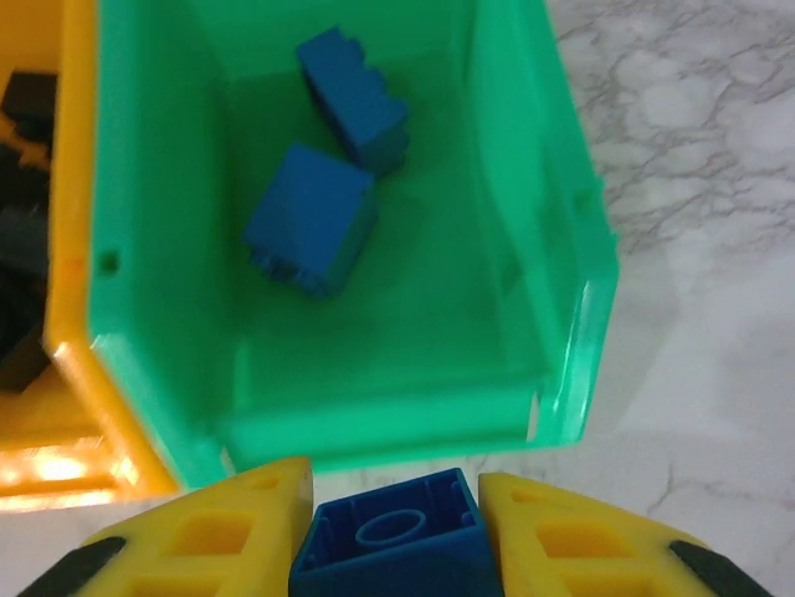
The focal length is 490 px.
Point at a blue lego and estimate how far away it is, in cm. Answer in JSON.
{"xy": [352, 98], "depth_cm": 17.3}
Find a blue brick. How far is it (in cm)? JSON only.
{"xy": [313, 220], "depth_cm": 16.1}
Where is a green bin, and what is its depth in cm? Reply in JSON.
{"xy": [465, 326], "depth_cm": 18.5}
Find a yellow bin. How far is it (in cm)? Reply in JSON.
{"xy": [76, 448], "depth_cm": 13.7}
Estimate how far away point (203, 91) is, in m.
0.179
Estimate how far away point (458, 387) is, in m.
0.136
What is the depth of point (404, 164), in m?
0.201
